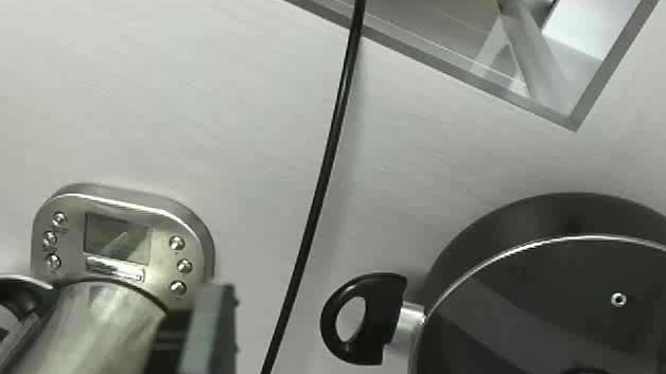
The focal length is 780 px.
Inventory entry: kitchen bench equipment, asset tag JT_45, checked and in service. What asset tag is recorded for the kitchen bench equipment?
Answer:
The recorded asset tag is JT_45.
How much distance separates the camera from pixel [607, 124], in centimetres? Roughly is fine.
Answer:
61
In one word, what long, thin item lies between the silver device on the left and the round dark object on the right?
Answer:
Cable
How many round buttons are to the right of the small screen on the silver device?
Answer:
There are three round buttons to the right of the screen.
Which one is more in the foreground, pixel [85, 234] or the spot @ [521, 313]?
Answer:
spot @ [521, 313]
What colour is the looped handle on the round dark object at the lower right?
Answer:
Black
